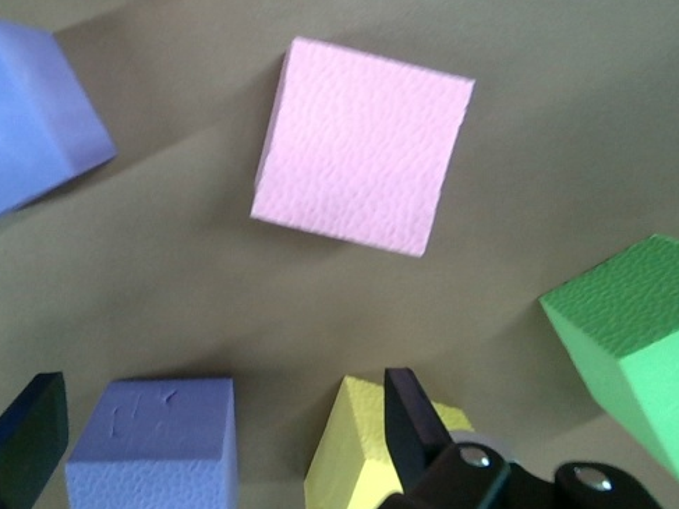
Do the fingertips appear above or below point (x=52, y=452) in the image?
The fingertips appear above point (x=52, y=452) in the image.

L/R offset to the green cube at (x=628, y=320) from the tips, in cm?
For the green cube at (x=628, y=320): 15.3cm right.

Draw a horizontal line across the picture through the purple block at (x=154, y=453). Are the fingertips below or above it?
In the picture, the fingertips are above the purple block at (x=154, y=453).

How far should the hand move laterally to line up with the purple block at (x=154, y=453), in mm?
Estimate: 31mm left.

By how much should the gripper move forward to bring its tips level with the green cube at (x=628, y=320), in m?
I'd say 0.041m.

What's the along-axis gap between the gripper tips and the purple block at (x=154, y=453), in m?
Estimated 0.040m.

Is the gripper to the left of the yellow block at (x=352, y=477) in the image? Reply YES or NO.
YES

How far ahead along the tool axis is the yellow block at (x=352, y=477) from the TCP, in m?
That'd be 0.038m.

